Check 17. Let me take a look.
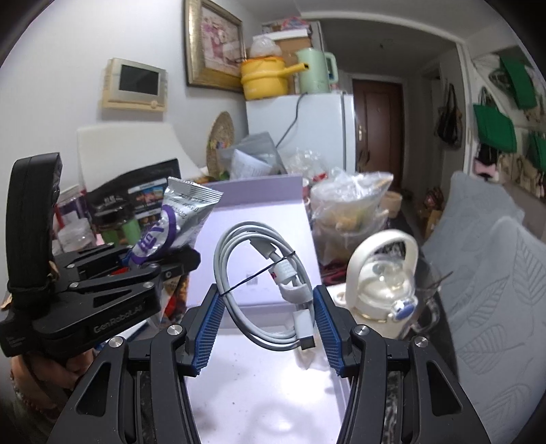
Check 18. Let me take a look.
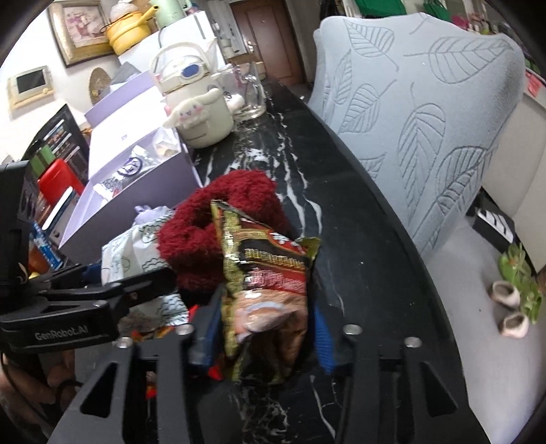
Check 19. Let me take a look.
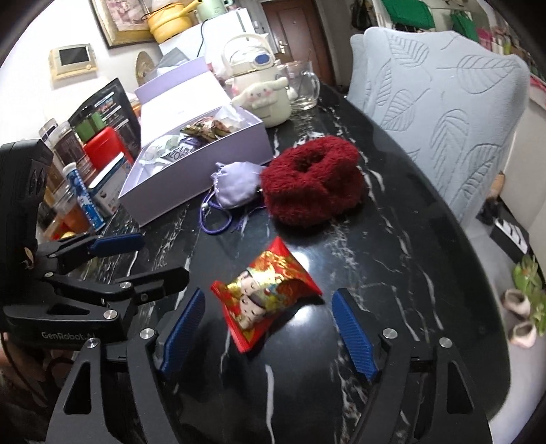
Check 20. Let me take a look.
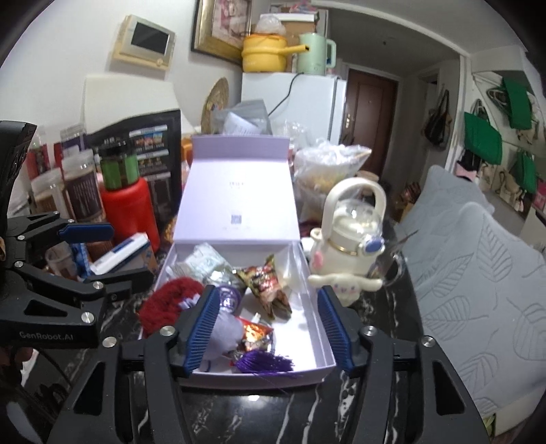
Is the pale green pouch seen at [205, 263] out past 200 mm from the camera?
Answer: yes
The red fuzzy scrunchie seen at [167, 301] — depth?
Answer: approximately 221 mm
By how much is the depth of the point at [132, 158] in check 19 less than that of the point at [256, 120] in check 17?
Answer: 468 mm
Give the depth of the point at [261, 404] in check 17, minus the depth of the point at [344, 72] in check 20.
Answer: -2381 mm
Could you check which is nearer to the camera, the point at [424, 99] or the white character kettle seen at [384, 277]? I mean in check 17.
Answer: the white character kettle seen at [384, 277]
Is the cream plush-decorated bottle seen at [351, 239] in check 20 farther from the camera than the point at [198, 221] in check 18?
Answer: yes
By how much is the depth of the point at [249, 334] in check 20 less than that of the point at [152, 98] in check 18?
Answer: 150 mm
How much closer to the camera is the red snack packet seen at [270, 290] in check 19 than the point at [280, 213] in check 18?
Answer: 21 mm
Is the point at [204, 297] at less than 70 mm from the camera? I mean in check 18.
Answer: no
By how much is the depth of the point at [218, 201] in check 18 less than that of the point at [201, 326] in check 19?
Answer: 30 mm
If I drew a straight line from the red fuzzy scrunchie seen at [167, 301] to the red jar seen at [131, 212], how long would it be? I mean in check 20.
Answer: approximately 187 mm
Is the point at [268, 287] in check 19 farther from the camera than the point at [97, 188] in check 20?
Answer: no
